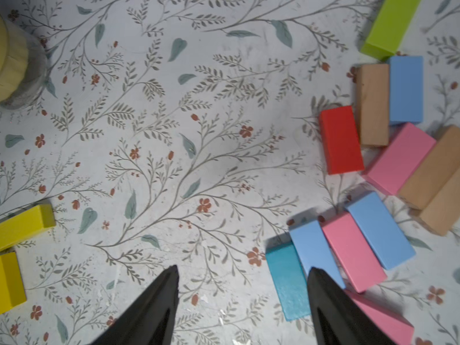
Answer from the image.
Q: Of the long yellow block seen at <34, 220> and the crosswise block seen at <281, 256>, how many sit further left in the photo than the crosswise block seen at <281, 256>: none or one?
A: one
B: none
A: A
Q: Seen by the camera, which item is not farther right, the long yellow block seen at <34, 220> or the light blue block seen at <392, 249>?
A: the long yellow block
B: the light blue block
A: A
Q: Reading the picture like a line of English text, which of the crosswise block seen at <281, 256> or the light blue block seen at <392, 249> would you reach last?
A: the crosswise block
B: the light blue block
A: B
